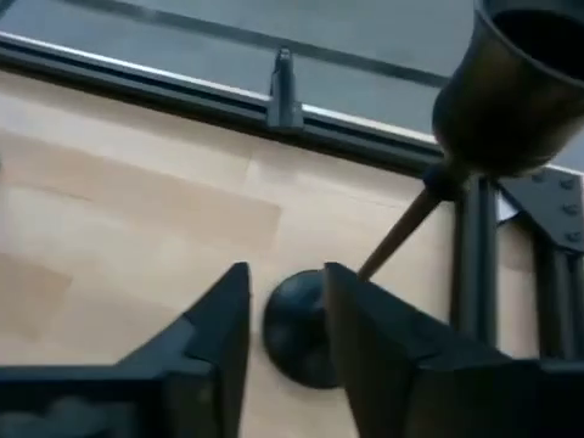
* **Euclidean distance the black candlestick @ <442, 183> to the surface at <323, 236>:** 6.8 inches.
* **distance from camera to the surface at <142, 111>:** 11.6 inches.
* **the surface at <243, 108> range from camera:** 11.5 inches.
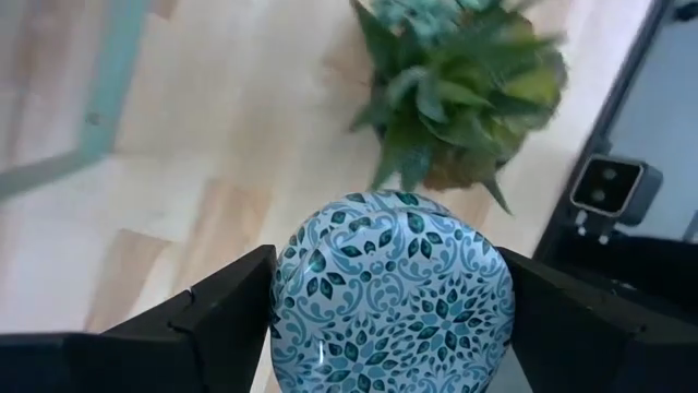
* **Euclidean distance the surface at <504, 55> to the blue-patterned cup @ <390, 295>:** 5.4 inches.
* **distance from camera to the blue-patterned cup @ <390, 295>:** 3.1 inches.
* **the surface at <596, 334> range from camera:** 2.5 inches.
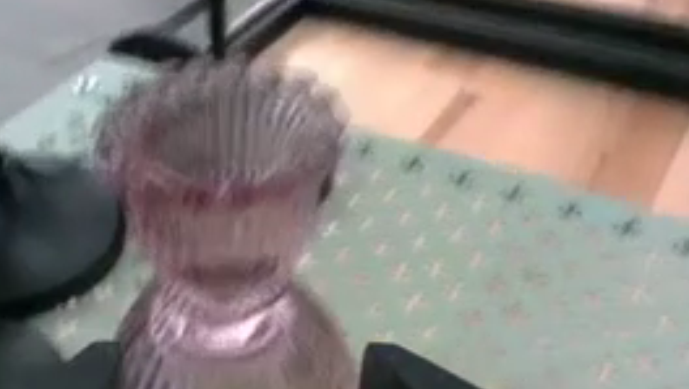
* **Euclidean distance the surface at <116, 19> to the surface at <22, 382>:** 93.5 inches.
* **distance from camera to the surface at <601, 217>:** 9.7 inches.
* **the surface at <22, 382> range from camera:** 7.0 inches.
